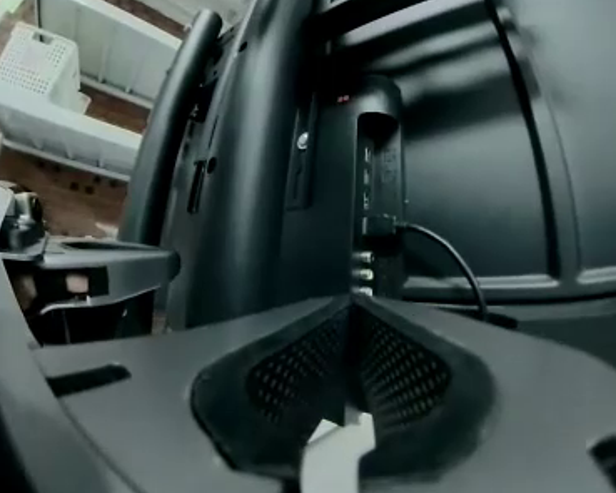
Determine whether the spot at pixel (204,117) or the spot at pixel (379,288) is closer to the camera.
The spot at pixel (379,288).
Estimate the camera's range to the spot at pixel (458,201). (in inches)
6.8 inches.
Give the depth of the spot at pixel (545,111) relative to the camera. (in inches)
4.7 inches.
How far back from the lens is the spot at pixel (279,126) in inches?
5.6 inches.
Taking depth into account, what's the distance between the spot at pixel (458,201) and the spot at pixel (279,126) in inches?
5.7 inches.
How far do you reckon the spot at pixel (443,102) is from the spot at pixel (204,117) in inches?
12.9 inches.
